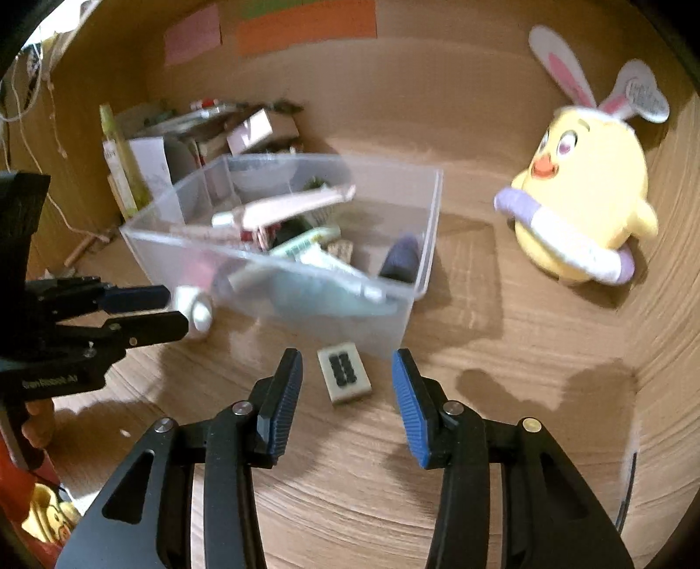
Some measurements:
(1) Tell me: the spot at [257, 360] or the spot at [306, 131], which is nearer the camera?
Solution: spot at [257, 360]
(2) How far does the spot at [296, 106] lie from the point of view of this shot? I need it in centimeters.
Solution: 31.0
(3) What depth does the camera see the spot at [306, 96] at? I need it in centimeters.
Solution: 29.7
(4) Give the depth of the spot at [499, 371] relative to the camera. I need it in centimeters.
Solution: 16.2
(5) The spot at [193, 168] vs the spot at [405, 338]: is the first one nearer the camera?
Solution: No.
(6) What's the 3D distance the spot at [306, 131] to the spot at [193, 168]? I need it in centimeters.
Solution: 16.8
